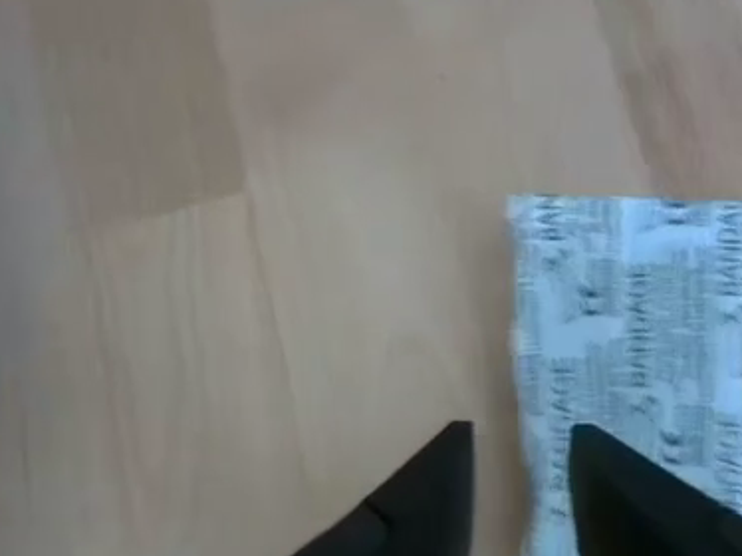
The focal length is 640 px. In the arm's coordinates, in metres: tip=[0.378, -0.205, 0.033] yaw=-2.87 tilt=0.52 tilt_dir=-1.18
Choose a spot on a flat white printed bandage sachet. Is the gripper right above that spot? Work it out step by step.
Flat white printed bandage sachet: at (633, 362)
Spot straight below the gripper: (516, 448)
Error right in the image ~ 0.027 m
Error up in the image ~ 0.018 m
Image right, in the arm's axes = (cos(yaw), sin(yaw)) = (cos(-2.87), sin(-2.87)) = (-0.963, -0.268)
Image up, in the arm's axes = (-sin(yaw), cos(yaw)) = (0.268, -0.963)
Move = error right * image right + error up * image up = 0.027 * (-0.963, -0.268) + 0.018 * (0.268, -0.963) = (-0.021, -0.025) m
Goal = tip + move = (0.378, -0.205) + (-0.021, -0.025) = (0.357, -0.230) m
Distance to move = sqrt((-0.021)**2 + (-0.025)**2) = 0.033 m
Lined up (within 0.02 m)? 0.033 >= 0.02, so no
